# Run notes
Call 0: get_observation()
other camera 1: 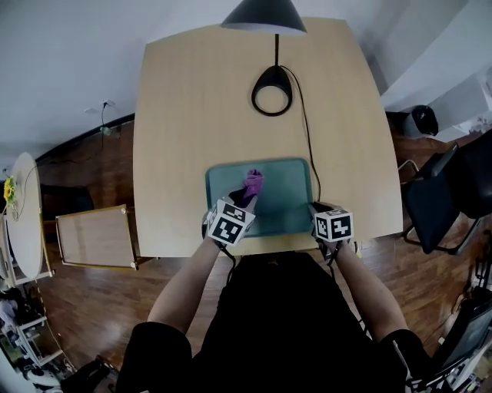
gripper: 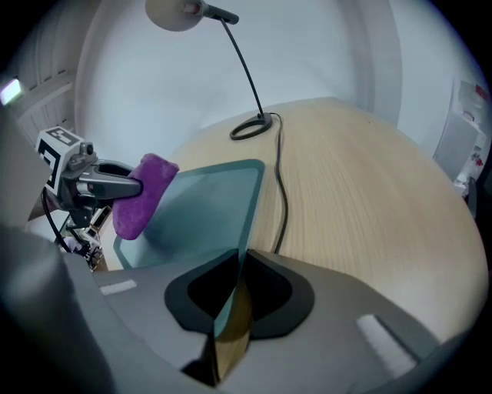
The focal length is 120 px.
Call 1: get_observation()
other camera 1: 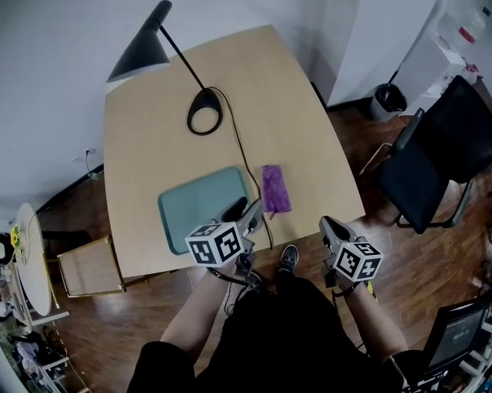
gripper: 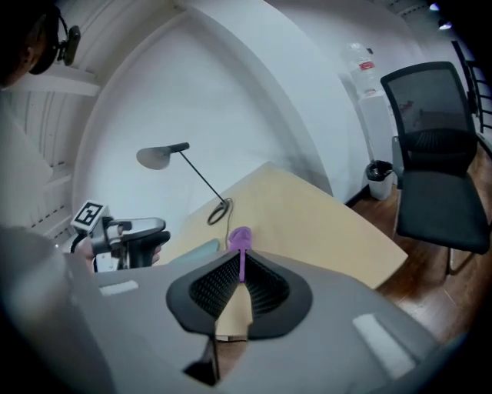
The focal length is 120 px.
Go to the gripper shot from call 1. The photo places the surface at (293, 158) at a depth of 0.907 m.
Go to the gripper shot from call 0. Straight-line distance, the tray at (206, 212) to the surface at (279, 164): 0.133 m.
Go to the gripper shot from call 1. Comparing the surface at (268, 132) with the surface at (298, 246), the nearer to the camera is the surface at (298, 246).
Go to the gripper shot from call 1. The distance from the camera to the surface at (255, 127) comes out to 0.835 m.
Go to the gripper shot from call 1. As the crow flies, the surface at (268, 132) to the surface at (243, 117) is 0.235 m.
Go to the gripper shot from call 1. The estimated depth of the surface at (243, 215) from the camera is 0.514 m.
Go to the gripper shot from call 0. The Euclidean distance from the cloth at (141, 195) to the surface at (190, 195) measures 0.083 m.
